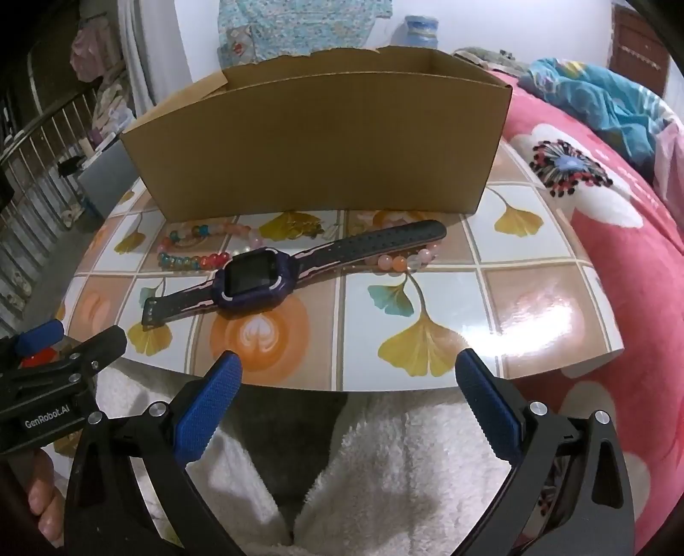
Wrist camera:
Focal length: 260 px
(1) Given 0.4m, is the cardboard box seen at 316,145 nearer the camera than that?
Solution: Yes.
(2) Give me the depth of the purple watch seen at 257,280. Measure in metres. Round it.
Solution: 0.16
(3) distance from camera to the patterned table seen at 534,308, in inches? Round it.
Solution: 6
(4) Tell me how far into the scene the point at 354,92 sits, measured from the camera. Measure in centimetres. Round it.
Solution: 12
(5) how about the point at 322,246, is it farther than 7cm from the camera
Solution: Yes.
